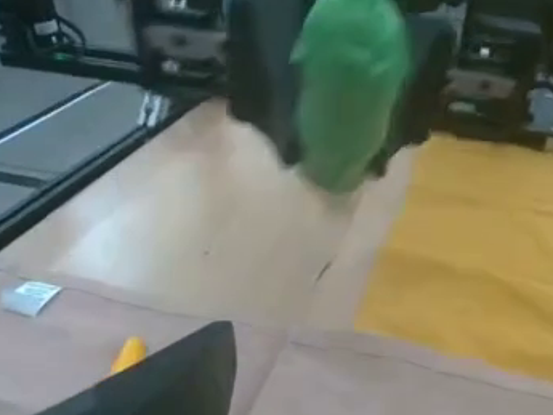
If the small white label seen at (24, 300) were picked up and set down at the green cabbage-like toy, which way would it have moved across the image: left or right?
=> right
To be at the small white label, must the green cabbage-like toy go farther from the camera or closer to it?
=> farther
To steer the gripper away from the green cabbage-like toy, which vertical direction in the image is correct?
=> down
